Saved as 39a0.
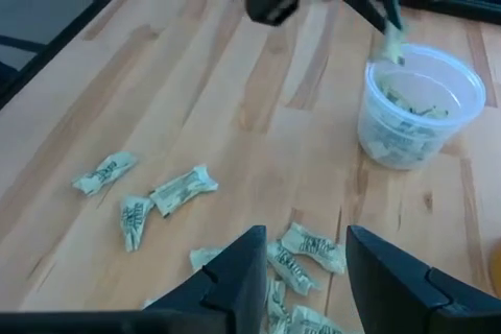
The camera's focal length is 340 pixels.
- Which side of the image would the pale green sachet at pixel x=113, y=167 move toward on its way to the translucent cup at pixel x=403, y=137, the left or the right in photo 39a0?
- Right
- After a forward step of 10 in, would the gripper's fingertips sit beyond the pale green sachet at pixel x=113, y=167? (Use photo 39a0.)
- Yes
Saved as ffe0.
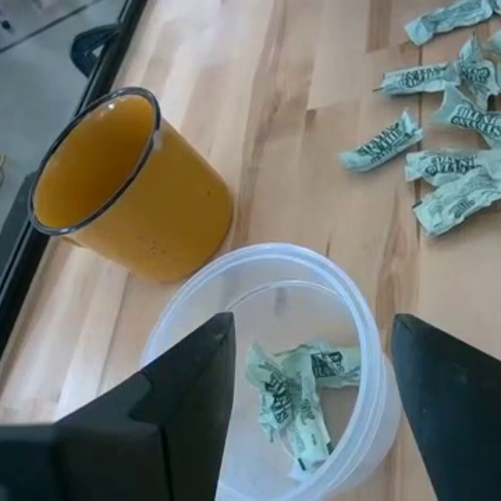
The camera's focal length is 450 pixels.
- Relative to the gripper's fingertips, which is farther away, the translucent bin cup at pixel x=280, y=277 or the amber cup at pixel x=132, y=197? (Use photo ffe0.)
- The amber cup
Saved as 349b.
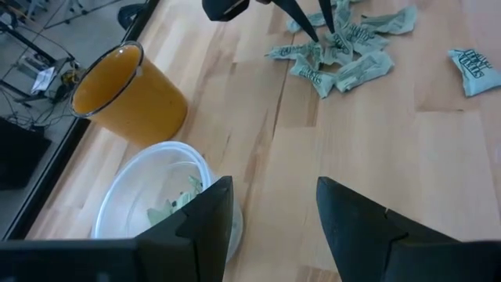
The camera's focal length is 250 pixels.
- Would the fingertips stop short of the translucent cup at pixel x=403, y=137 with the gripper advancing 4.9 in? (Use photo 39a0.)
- Yes
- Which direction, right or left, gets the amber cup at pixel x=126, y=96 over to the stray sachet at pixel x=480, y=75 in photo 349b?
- Right
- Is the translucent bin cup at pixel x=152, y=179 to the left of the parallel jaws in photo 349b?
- Yes
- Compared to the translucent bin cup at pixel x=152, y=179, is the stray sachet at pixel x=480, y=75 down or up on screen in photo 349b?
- Up
